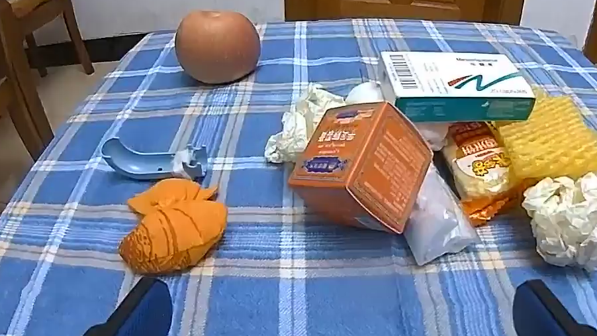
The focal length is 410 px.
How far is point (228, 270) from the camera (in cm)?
19.5
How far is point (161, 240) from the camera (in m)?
0.18
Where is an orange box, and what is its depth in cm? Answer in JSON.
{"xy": [359, 172], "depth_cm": 17.3}
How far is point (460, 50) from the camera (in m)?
0.41
